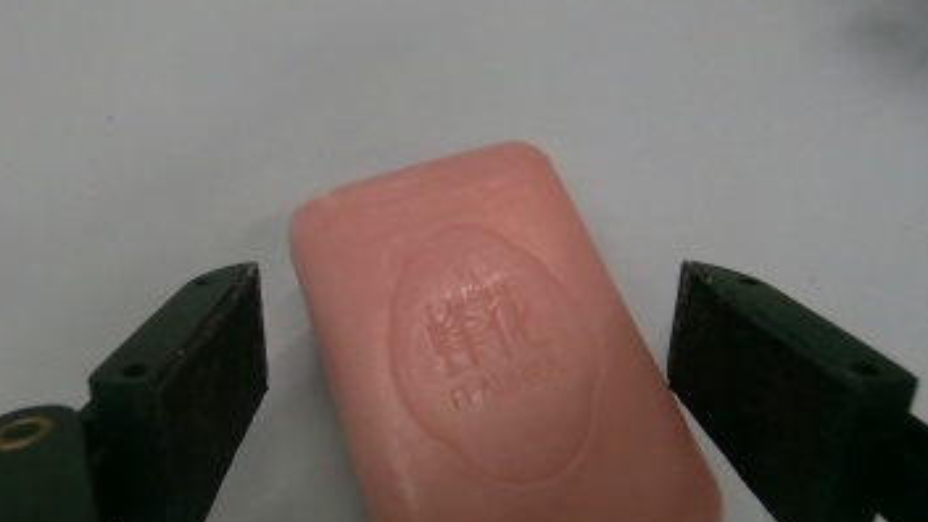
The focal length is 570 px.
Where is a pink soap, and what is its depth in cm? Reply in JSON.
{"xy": [533, 475], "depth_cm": 8.7}
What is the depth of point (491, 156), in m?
0.108
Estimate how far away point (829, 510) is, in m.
0.066
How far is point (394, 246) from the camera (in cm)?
10.1
